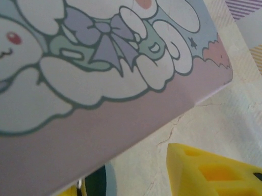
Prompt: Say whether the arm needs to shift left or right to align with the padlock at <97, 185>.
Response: left

